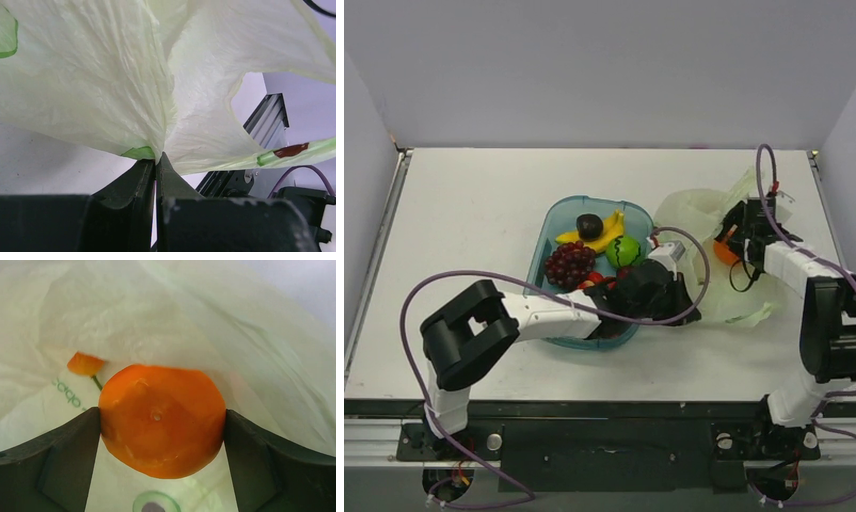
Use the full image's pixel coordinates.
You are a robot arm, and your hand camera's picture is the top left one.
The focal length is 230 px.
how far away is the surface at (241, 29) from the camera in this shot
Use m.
0.213 metres.
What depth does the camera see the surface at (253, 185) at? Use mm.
442 millimetres.
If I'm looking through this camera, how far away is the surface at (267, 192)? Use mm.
496 millimetres.
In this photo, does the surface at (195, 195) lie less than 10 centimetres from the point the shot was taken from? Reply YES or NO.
YES.
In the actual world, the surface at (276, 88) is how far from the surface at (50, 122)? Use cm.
49.4 centimetres.
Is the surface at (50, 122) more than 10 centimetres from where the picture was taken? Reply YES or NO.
YES.
